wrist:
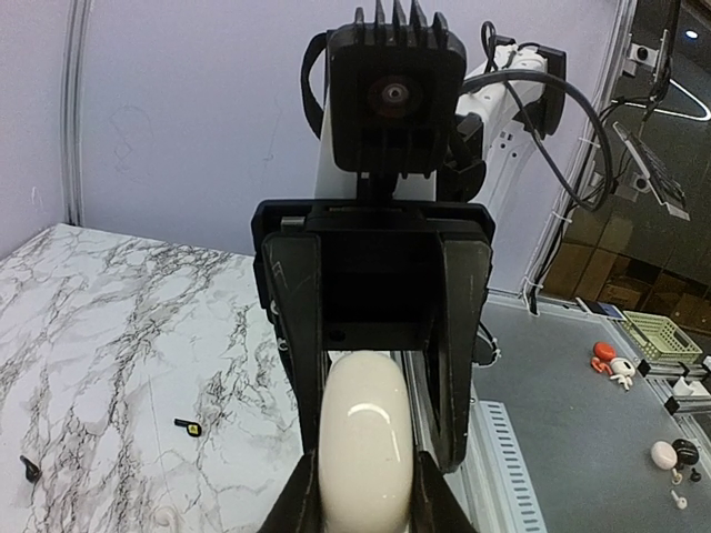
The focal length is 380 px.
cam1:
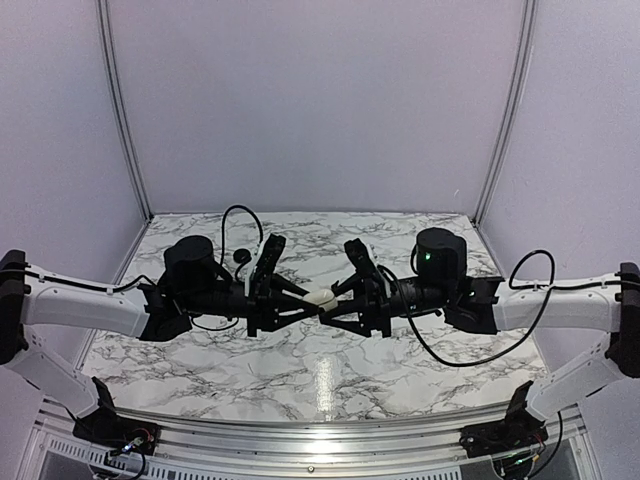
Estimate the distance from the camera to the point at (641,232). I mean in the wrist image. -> I'd estimate 245.4 cm.
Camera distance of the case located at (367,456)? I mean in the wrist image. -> Somewhere near 7.6 cm.
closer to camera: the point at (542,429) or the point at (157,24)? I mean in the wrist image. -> The point at (542,429) is closer to the camera.
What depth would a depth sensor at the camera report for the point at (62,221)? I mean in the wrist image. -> Approximately 64.1 cm.
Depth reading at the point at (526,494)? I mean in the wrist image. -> About 33.7 cm from the camera.
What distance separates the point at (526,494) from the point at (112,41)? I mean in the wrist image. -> Roughly 97.5 cm in a straight line.
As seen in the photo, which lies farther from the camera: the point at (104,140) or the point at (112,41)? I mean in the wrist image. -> the point at (104,140)
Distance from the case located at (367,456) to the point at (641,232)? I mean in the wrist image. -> That's roughly 330.5 cm.
